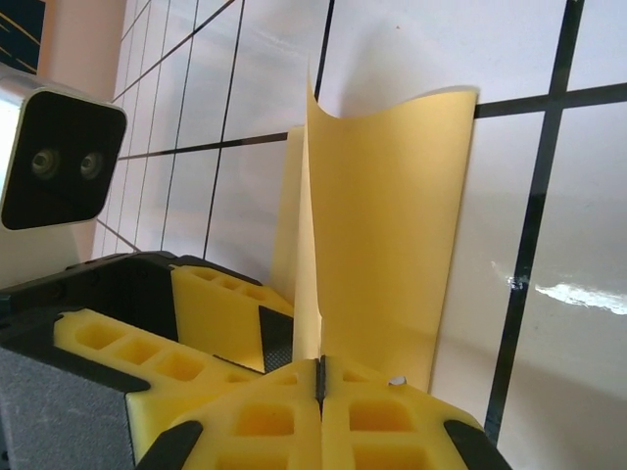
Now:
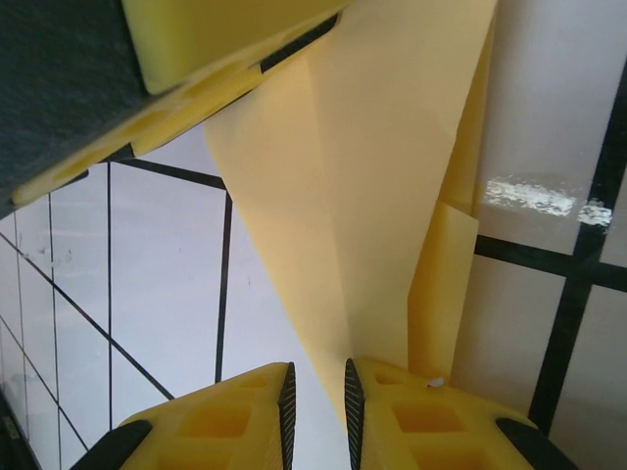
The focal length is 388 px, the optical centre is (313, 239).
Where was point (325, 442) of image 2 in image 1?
out of view
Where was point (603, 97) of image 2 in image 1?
[485, 388]
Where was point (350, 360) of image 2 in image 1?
on the gripper
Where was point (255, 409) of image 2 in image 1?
on the gripper
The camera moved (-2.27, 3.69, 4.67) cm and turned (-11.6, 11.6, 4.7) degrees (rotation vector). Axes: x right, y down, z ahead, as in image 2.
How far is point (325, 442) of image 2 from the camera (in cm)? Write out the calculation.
In image 1: out of view, so can't triangulate
Estimated depth ≈ 11.2 cm
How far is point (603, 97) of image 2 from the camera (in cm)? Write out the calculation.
In image 1: (485, 388)
Lens distortion: small
Without the rotation = (485, 388) rotated by (11.6, -11.6, -4.7) degrees = (399, 287)
Parallax in x = 399 - 603 = -204 px
Pixels from centre = 399 - 313 = 86 px
Depth = (focal length × move right - pixels from centre × move ahead) / parallax = (388 × (-2.27) - 86 × 4.67) / (-204) = (-880.76 - 401.62) / (-204) = -1282.38 / (-204) = 6.3 cm
